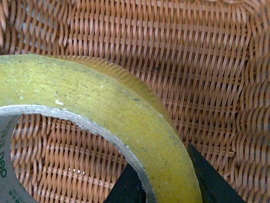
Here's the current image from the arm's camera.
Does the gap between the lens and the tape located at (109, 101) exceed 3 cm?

yes

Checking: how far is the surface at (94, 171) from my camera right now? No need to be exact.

20 cm

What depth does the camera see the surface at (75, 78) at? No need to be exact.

6 cm

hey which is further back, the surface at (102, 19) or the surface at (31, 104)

the surface at (102, 19)

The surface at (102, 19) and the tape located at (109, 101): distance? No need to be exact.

16 cm

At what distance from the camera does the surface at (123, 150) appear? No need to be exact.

7 cm

